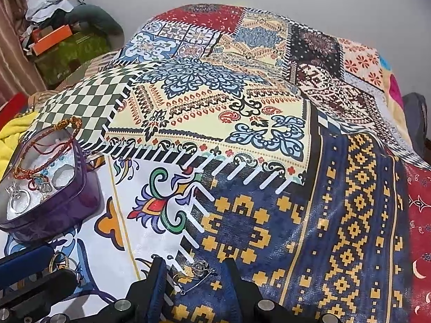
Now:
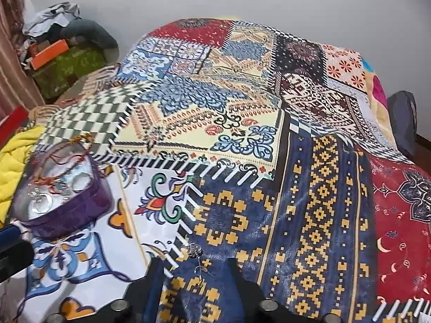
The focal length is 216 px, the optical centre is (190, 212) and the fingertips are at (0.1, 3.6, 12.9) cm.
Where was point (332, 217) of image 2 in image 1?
[367, 234]
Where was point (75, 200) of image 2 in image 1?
[57, 198]
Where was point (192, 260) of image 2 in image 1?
[198, 282]
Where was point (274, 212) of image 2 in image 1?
[302, 225]
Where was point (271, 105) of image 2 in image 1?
[293, 94]
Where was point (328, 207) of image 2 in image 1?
[364, 221]
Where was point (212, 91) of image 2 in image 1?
[226, 73]
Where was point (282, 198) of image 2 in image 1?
[313, 208]
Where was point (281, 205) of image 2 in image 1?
[311, 217]
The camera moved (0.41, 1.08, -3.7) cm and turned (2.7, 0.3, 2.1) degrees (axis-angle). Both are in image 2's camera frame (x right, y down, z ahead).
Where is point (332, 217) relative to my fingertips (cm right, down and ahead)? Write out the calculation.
Same point in image 1: (367, 234)
Lens distortion: too large to triangulate
Depth by eye ≈ 14.0 cm
Right of the camera ≈ 10.9 cm
Down from the camera ≈ 0.4 cm
From the fingertips = (right, down, depth) - fingertips = (10.9, 0.4, 14.0) - (0.1, 3.6, 12.9) = (10.8, -3.2, 1.1) cm
Between the fingers? no
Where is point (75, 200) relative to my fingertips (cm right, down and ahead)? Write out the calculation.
Same point in image 1: (57, 198)
Lens distortion: too large to triangulate
Depth by eye ≈ 15.4 cm
Right of the camera ≈ -9.2 cm
Down from the camera ≈ -0.9 cm
From the fingertips = (right, down, depth) - fingertips = (-9.2, -0.9, 15.4) - (0.1, 3.6, 12.9) = (-9.3, -4.5, 2.5) cm
Between the fingers? no
